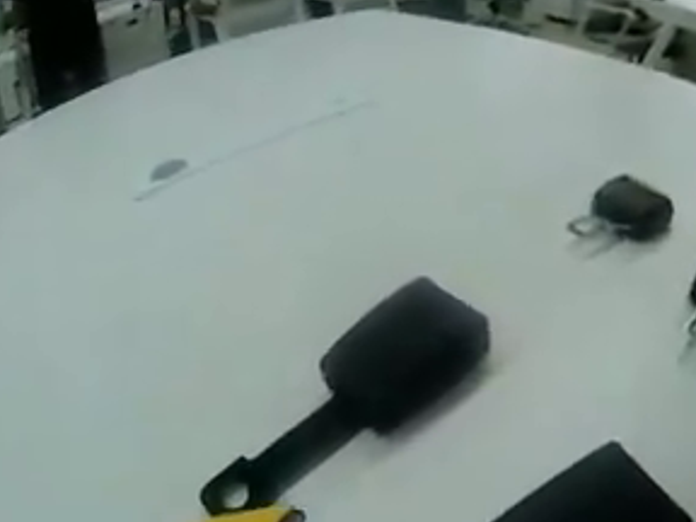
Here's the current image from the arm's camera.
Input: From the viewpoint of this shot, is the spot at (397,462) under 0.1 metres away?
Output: no
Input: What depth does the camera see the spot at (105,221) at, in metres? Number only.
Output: 0.438
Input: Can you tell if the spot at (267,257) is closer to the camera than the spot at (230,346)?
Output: no
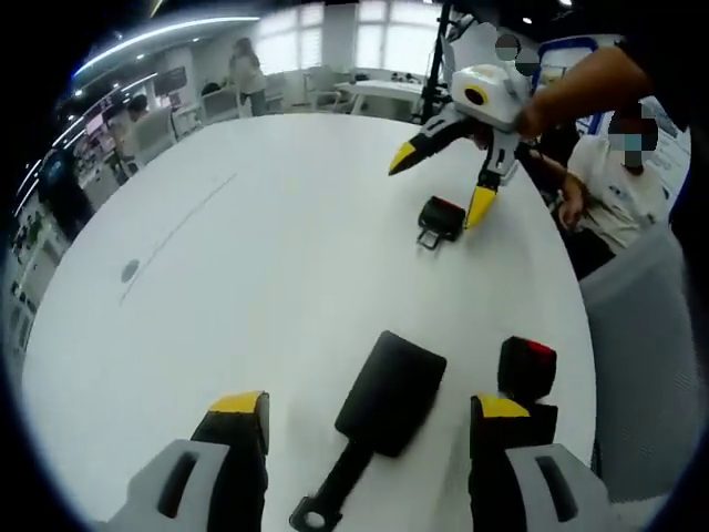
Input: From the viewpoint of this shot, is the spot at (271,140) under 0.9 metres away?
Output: yes
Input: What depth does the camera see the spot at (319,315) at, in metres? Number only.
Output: 0.189
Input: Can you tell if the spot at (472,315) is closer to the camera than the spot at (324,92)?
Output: yes
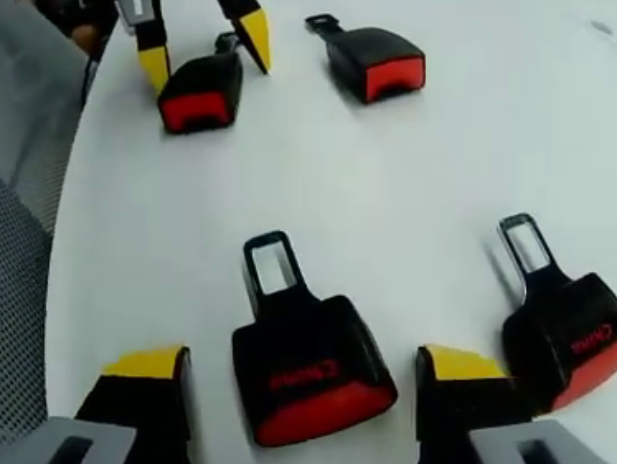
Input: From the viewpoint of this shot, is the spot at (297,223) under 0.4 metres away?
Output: yes
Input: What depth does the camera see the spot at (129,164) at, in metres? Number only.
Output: 0.210
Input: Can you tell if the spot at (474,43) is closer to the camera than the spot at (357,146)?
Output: no
